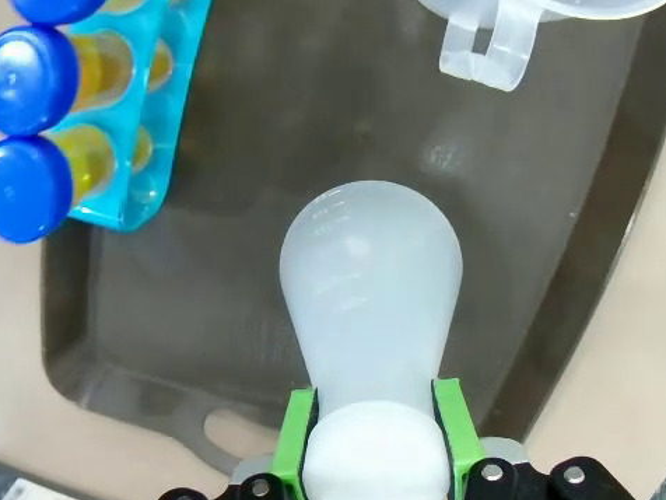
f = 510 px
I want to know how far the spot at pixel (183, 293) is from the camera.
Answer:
27.1 cm.
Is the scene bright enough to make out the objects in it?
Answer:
Yes, the lighting is bright enough to see the objects clearly.
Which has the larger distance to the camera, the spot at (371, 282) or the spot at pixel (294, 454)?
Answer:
The spot at (371, 282).
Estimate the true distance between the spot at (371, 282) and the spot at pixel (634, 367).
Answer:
23.5 cm.
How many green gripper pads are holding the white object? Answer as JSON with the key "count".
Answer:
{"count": 2}
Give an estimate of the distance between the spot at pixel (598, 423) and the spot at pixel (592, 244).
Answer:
14.8 cm.
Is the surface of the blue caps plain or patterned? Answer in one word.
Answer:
Plain
